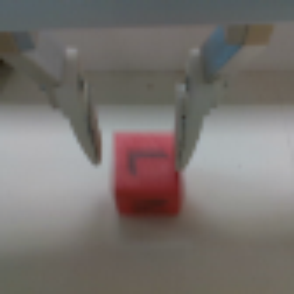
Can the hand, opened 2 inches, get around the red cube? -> Yes.
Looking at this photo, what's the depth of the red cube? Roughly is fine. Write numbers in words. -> Seven inches.
